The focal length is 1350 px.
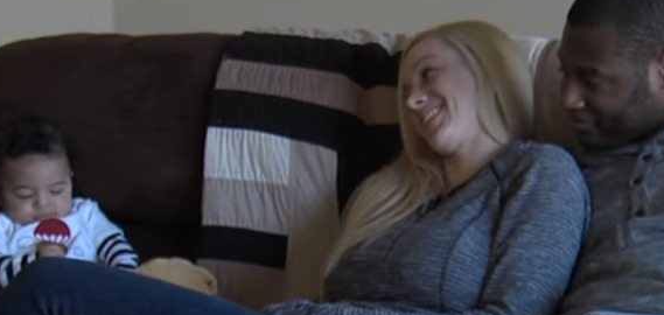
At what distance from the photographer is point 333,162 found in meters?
2.31

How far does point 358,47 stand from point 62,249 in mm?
625

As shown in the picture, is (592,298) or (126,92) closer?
(592,298)

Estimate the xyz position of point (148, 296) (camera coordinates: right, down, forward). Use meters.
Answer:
(-0.24, 0.18, 1.78)

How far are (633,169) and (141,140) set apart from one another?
958mm

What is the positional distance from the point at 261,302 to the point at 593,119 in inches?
28.7

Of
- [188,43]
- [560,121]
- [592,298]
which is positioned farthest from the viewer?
[188,43]

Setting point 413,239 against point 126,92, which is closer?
point 413,239

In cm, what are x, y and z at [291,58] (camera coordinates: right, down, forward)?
(-7, -17, 240)

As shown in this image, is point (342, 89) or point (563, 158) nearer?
point (563, 158)

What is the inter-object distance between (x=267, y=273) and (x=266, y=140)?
0.23 metres

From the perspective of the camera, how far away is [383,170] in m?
2.19

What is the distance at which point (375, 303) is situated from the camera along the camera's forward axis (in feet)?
6.42

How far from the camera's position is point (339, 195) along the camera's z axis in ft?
7.58

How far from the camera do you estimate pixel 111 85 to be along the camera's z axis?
2.52m

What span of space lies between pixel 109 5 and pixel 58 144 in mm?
1574

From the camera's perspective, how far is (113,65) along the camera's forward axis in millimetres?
2536

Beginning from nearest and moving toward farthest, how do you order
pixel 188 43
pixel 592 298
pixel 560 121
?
pixel 592 298
pixel 560 121
pixel 188 43

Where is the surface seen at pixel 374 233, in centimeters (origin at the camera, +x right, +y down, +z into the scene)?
(6, 12, 208)

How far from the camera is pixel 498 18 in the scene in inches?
128

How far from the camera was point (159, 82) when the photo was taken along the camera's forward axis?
97.8 inches

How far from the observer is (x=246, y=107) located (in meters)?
2.38

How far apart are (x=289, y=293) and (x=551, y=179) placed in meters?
0.60
